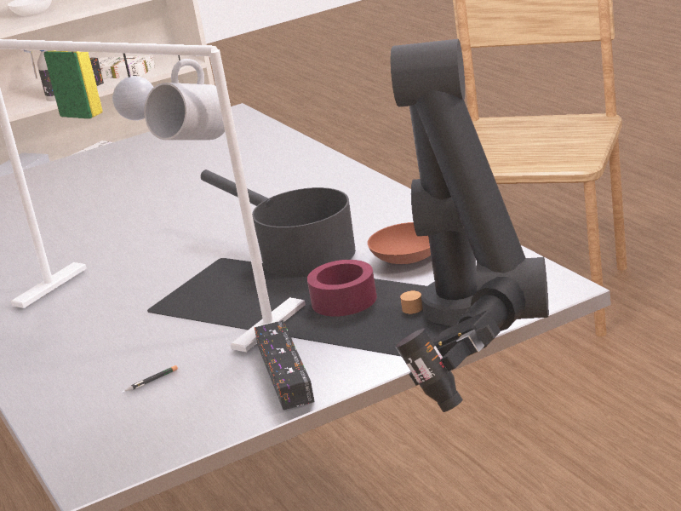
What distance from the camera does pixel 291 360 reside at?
1.860 meters

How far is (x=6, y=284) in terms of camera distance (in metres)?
2.366

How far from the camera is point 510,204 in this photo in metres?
4.182

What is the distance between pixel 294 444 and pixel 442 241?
1.285 m

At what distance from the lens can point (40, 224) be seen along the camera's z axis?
2616mm

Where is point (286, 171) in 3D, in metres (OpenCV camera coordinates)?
(-0.112, -0.174, 2.675)

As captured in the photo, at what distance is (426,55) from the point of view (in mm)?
1785

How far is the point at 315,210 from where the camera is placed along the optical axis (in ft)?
7.598

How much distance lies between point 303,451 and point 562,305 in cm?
122.7

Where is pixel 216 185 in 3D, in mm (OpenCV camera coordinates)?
(-226, -128, 2355)

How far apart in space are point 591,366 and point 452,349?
1.651m

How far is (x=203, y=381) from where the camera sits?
1918 millimetres

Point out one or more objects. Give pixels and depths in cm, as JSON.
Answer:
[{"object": "bowl", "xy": [399, 244], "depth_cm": 224.0}, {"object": "box", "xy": [284, 365], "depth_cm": 185.0}]

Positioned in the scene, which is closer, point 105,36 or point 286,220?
point 286,220

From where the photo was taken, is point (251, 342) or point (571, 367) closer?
point (251, 342)

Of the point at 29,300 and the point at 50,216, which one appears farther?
the point at 50,216

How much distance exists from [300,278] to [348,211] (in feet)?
0.464

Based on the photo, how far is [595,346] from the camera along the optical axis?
10.770 ft
